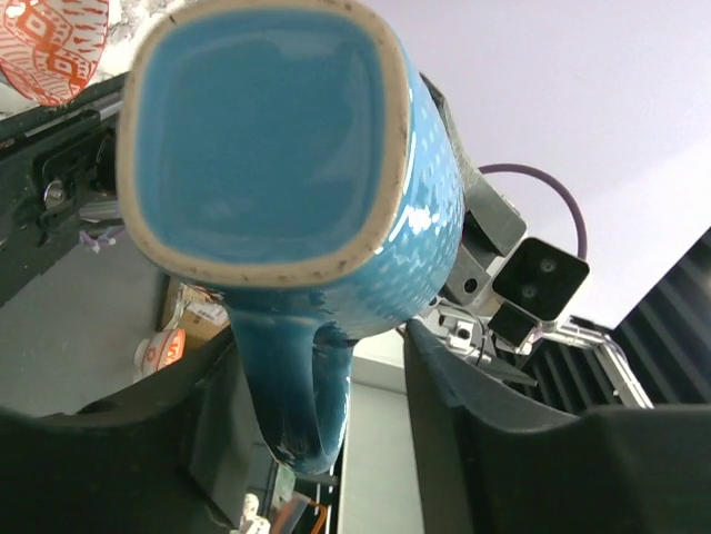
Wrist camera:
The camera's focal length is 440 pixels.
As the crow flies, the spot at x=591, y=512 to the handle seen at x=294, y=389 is 6.5 centimetres.
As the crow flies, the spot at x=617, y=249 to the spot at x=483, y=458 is 92.2 centimetres.
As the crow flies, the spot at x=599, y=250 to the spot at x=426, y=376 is 86.8 centimetres.
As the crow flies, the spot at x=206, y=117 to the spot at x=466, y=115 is 69.9 centimetres.
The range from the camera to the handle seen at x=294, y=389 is 9.1 centimetres.
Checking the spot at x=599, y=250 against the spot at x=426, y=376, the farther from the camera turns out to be the spot at x=599, y=250.
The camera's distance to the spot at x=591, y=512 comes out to 3.5 centimetres.
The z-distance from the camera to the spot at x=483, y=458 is 5.3 centimetres.
